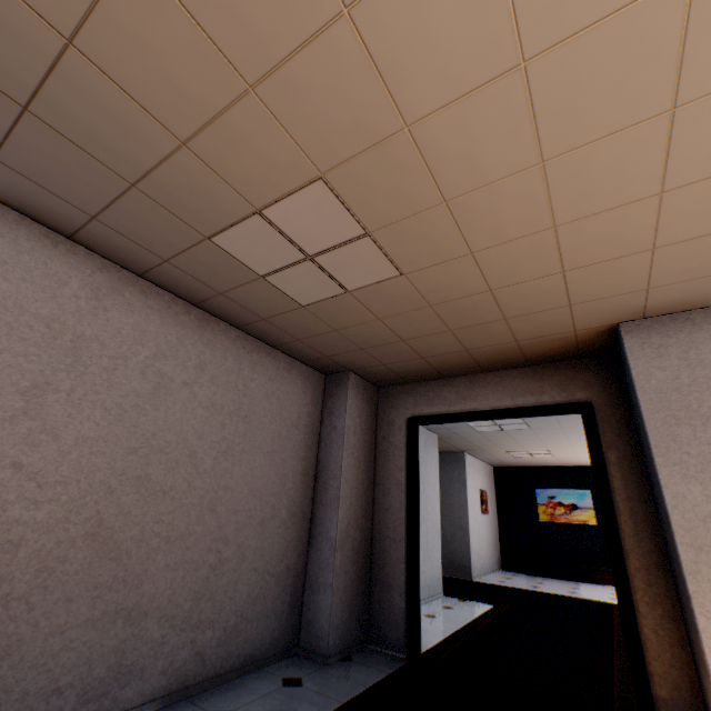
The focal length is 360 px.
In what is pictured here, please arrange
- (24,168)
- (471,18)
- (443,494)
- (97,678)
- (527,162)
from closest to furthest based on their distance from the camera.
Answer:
(471,18) < (527,162) < (24,168) < (97,678) < (443,494)

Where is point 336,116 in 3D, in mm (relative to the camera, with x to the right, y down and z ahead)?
(-89, -1092, 1622)

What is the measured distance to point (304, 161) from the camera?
185cm

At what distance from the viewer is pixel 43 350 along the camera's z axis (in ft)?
7.57

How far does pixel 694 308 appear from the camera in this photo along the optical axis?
111 inches

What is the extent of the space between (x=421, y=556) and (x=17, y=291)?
650 centimetres

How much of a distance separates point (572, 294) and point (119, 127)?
10.1ft

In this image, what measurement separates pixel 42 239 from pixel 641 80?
3419 mm

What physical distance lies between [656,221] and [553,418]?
15.3ft

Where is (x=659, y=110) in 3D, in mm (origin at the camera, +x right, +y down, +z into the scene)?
(1295, -1044, 1515)

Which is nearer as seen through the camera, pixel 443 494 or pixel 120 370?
pixel 120 370

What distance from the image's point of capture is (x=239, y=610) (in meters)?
3.15

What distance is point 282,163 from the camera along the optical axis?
187 cm

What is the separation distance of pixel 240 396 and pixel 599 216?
126 inches

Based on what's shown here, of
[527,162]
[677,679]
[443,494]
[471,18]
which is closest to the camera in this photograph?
[471,18]

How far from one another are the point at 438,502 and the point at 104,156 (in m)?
7.38

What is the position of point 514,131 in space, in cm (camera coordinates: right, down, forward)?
(73, -103, 163)

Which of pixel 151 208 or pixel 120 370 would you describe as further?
pixel 120 370

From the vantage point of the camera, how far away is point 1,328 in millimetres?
2156

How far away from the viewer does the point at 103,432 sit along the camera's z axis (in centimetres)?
251

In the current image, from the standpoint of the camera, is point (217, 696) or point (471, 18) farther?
point (217, 696)

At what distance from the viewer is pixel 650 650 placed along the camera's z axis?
2793 millimetres

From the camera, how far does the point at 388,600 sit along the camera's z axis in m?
3.99
